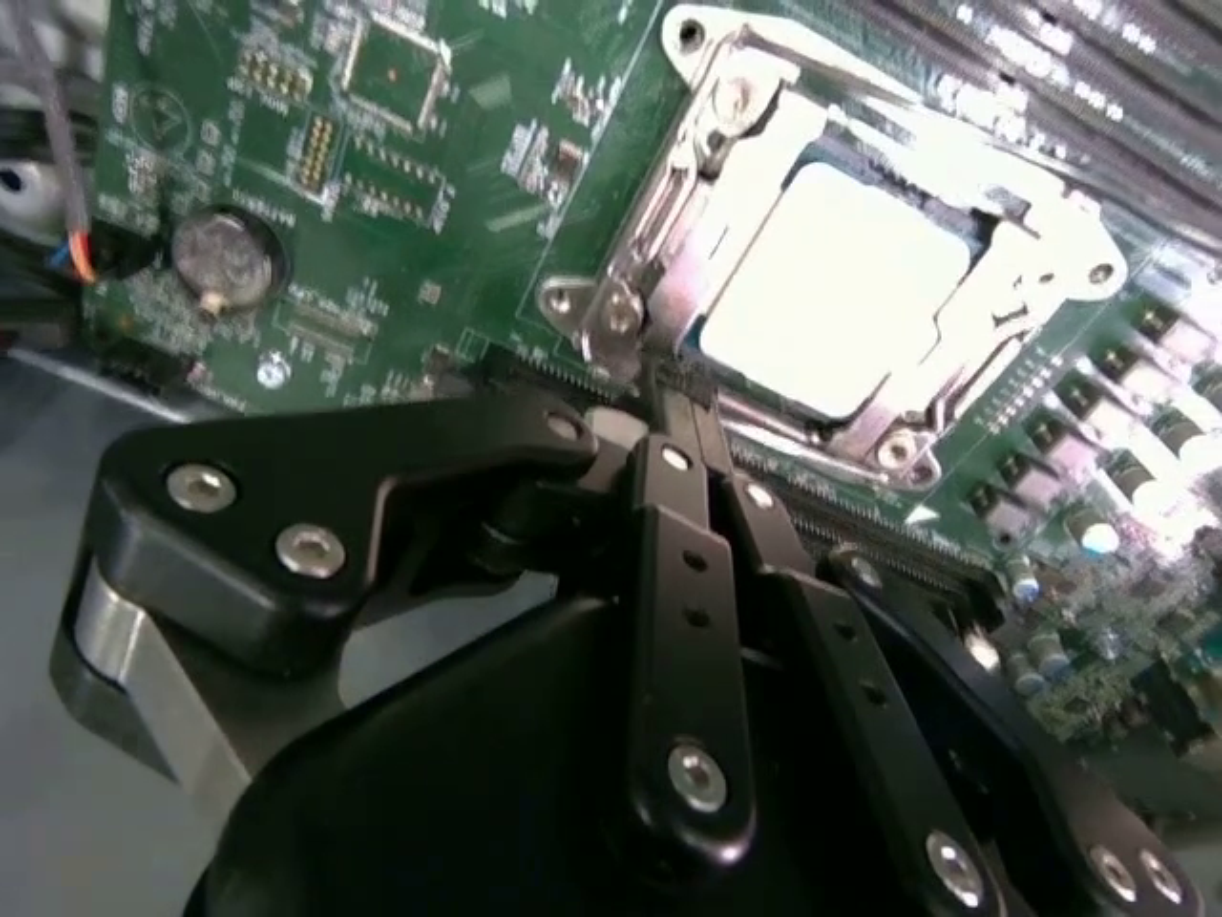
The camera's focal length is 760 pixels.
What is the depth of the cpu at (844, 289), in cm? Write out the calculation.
Actual span ≈ 4.4 cm
Edges: (780, 393), (899, 202)
Span in pixels = √((899 - 780)² + (393 - 202)²) = 225 px
Distance from the camera = focal length × actual span / span in pixels = 760 × 4.4 / 225 = 14.9 cm
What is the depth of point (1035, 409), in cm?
16.8
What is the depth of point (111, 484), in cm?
6.8
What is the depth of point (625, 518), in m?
0.103
